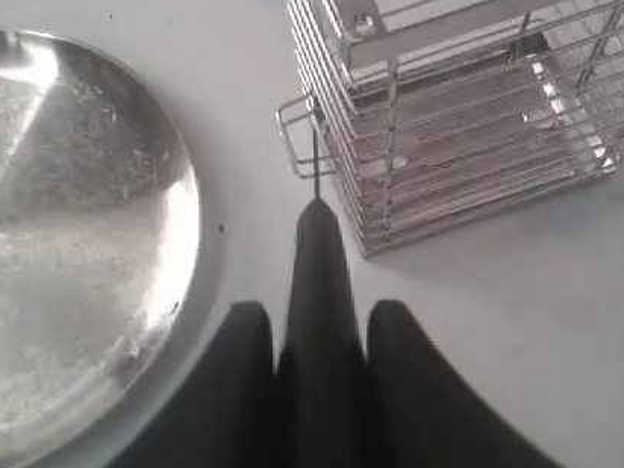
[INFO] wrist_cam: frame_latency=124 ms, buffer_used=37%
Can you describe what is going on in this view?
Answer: A dark gripper reaches up from the bottom of the frame, with its thin tip near a small loop on the side of a metal wire basket. A shiny round metal dish sits to the left, partly cut off by the edge of the photo. Everything rests on a pale, plain surface.
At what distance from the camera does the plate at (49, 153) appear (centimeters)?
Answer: 47.1 centimeters
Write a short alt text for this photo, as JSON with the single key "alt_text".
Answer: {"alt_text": "A dark gripper reaching toward a wire basket beside a round metal dish on a pale surface"}
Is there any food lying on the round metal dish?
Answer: No, it looks empty.
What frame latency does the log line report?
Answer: 124 ms
